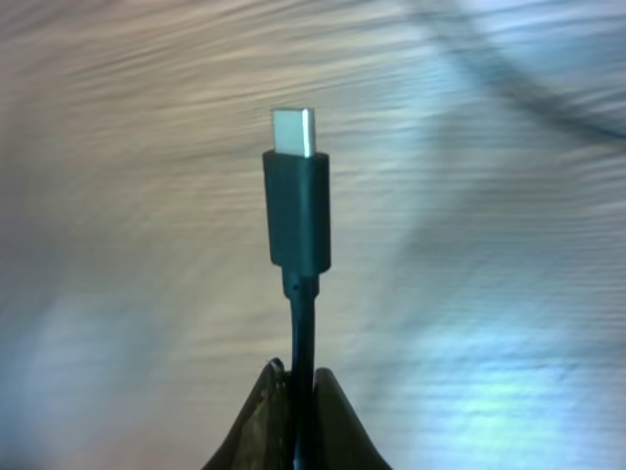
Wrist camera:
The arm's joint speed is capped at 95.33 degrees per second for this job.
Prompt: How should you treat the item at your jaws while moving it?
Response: Grip gently and avoid bumping the tip.

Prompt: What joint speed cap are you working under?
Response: My joint speed is capped at 95.33 degrees per second.

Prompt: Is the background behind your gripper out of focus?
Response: Yes, it's blurry.

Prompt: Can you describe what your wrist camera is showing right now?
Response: A black cable with a metal-tipped plug points upward in front of me, with dark gripper jaws at its lower end. Behind it is a blurry, streaked surface with a bright bluish patch at the lower right and a dark curved line at the upper right.

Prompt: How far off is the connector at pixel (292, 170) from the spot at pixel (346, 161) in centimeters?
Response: 11 cm

